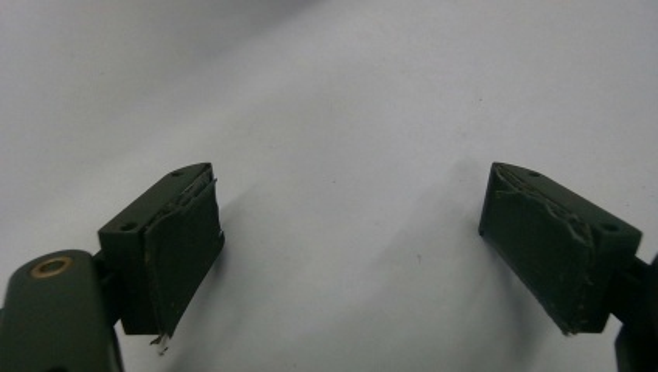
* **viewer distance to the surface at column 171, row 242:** 6.9 centimeters
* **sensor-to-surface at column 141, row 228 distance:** 6.2 centimeters
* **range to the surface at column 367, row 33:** 14.2 centimeters
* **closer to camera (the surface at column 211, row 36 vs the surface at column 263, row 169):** The surface at column 263, row 169
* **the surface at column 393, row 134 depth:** 11.9 centimeters
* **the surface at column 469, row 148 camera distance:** 11.7 centimeters
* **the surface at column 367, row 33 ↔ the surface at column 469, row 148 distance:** 6.6 centimeters
